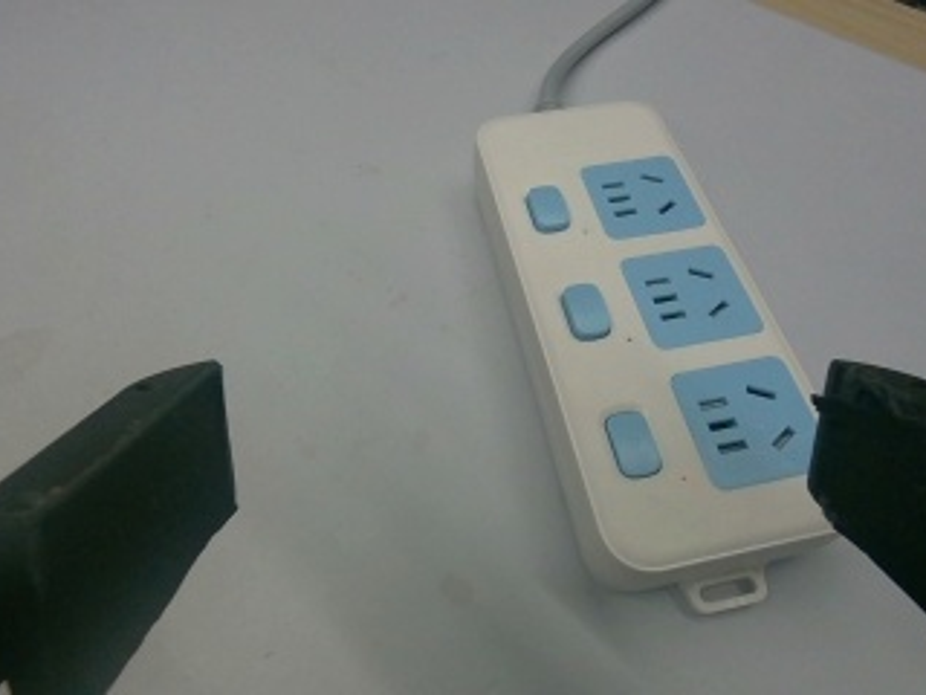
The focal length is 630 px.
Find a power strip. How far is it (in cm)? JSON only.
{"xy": [667, 377], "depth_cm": 17.5}
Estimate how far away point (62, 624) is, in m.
0.061
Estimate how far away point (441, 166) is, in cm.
26.3
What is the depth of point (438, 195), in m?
0.254
